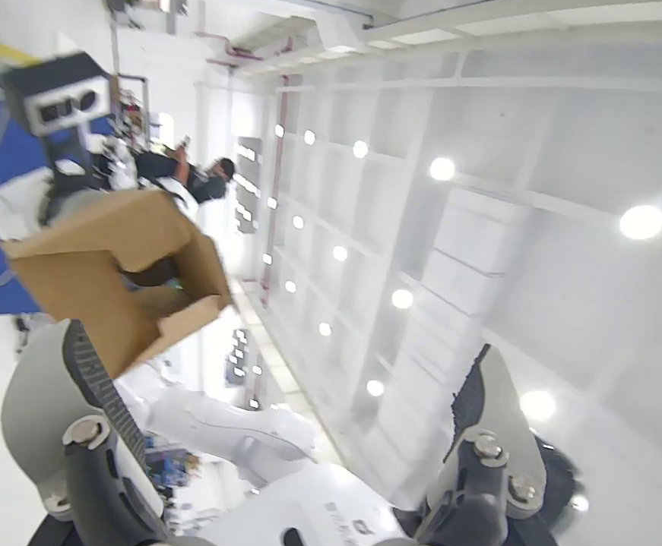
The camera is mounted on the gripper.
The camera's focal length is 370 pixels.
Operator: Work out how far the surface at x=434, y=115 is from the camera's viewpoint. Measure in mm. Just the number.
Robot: 4745
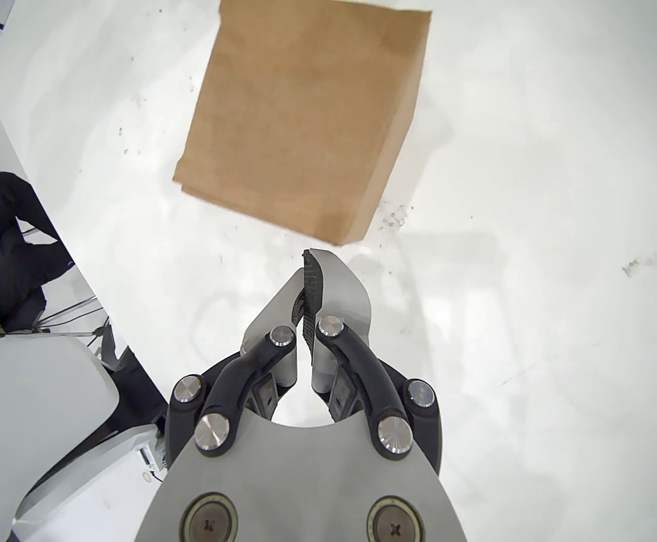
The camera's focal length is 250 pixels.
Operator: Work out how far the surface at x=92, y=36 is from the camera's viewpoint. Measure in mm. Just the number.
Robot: 231
